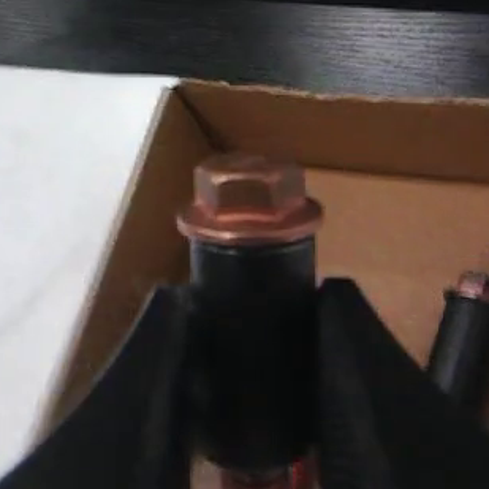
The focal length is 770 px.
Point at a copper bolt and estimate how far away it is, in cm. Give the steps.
Position in the image: (250, 201)
Opposite edges: (193, 199), (310, 199)
Size in the image = 310 - 193 = 117 px
Actual size ≈ 1.6 cm
Depth = focal length * actual size / size in the image = 770 * 1.6 / 117 = 10.5 cm
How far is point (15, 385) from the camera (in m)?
0.249
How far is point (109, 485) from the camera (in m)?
0.075
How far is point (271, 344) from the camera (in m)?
0.104
